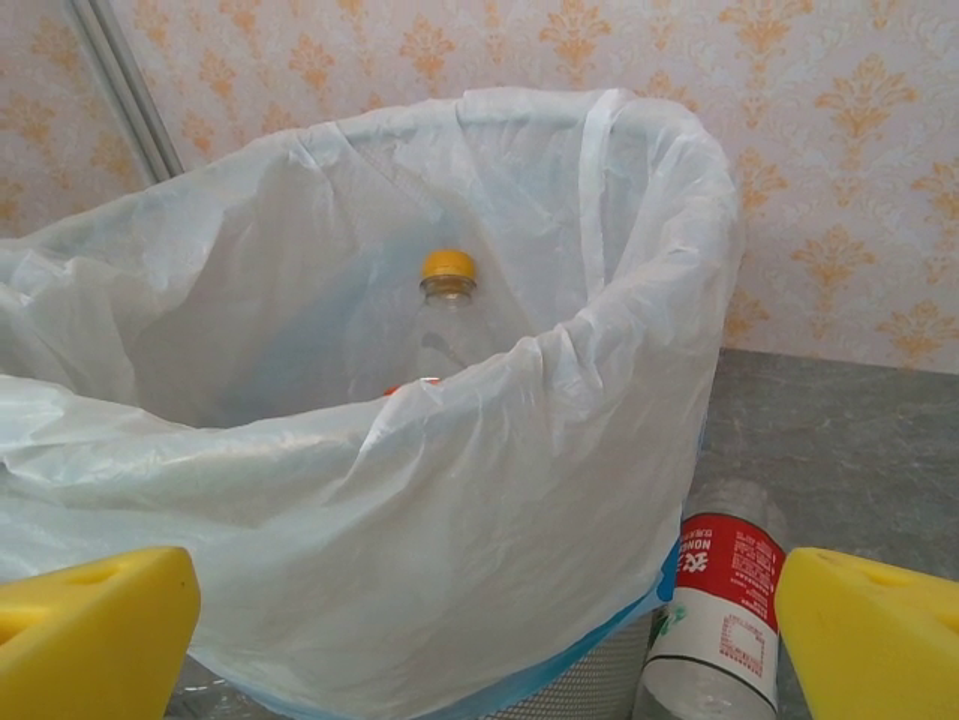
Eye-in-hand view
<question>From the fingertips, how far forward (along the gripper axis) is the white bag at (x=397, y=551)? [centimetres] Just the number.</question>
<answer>2.1</answer>
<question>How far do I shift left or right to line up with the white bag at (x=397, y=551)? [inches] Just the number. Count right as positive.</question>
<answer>-0.7</answer>
